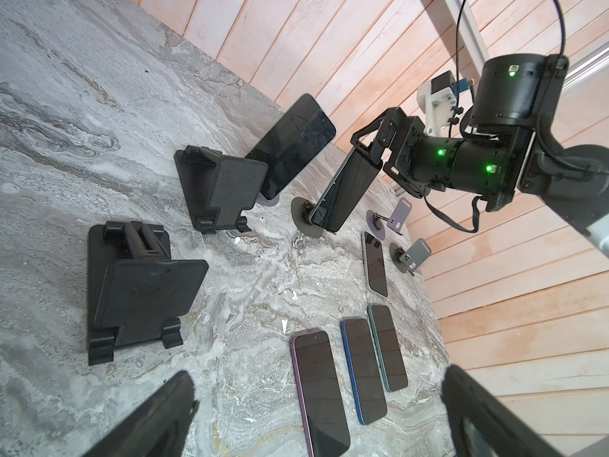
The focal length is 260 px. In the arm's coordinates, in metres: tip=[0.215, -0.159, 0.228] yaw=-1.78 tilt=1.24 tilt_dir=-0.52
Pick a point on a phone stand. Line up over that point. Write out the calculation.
Phone stand: at (143, 288)
Where the gripper would land: (147, 423)
Gap right in the image: about -0.050 m
Gap up in the image: about 0.074 m
Image right, in the arm's axes = (cos(yaw), sin(yaw)) = (cos(-1.78), sin(-1.78)) = (-0.208, -0.978)
Image up, in the arm's axes = (-sin(yaw), cos(yaw)) = (0.978, -0.208)
Move = gap right * image right + gap up * image up = -0.050 * (-0.208, -0.978) + 0.074 * (0.978, -0.208) = (0.083, 0.034) m
New position = tip + move = (0.215, -0.159) + (0.083, 0.034) = (0.298, -0.125) m
Length of the move = sqrt(0.083^2 + 0.034^2) = 0.090 m
Already lined up (within 0.02 m)? 0.090 >= 0.02, so no
